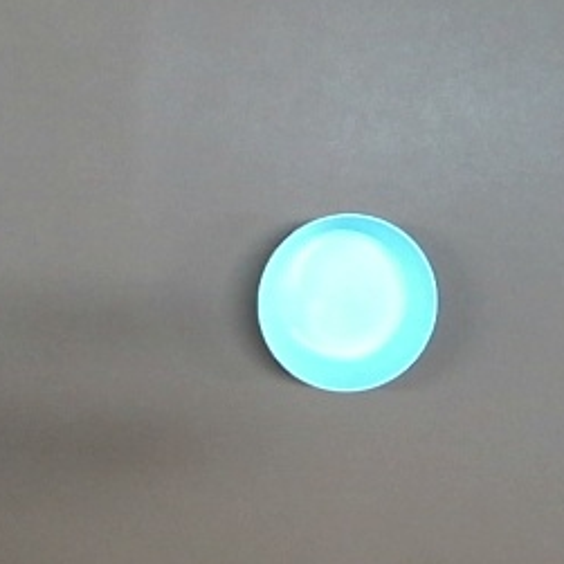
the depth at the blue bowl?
~60.9 cm
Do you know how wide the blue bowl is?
~12.0 cm
